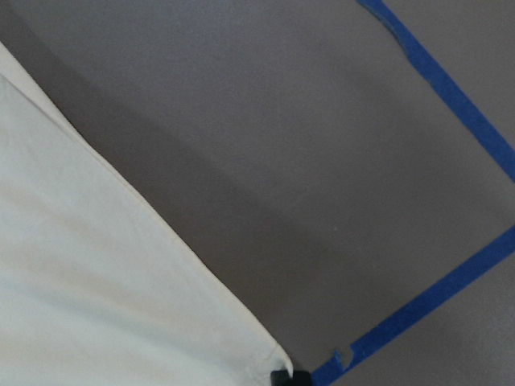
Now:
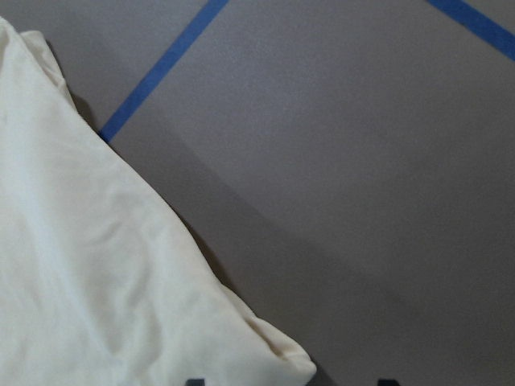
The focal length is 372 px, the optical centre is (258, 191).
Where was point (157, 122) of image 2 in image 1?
out of view
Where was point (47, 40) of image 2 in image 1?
out of view
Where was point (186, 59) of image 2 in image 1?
out of view
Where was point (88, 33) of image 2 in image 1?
out of view
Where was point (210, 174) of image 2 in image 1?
out of view
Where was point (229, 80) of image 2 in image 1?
out of view
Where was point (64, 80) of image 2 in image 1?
out of view
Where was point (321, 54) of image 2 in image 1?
out of view
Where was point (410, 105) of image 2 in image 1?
out of view
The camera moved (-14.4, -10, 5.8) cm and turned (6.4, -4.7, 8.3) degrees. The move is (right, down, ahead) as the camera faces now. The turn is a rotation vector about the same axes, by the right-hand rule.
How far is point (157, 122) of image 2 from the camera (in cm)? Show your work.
Match in image 1: out of view, so can't triangulate
Depth ≈ 21.3 cm
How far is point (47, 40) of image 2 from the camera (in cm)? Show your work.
Match in image 1: out of view, so can't triangulate
Depth ≈ 23.9 cm
